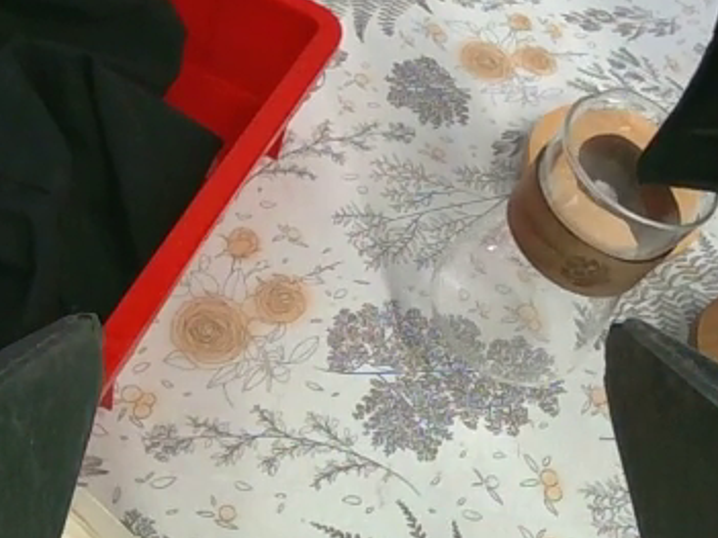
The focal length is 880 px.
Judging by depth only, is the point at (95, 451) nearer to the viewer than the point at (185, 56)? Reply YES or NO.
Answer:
YES
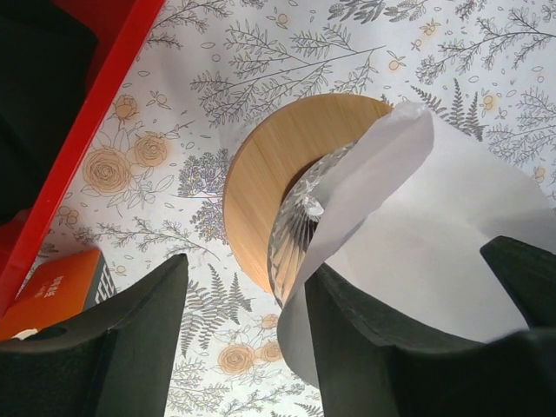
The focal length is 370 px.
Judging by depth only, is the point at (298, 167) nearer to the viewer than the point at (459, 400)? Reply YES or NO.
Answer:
NO
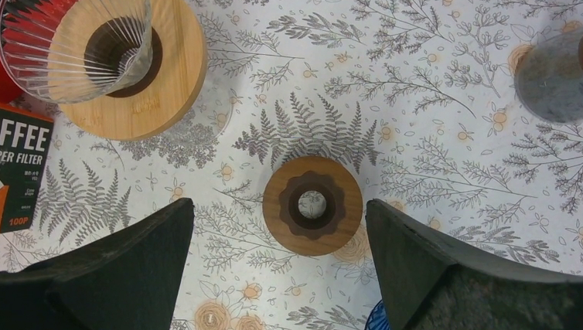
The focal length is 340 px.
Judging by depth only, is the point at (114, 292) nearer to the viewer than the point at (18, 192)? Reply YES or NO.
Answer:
YES
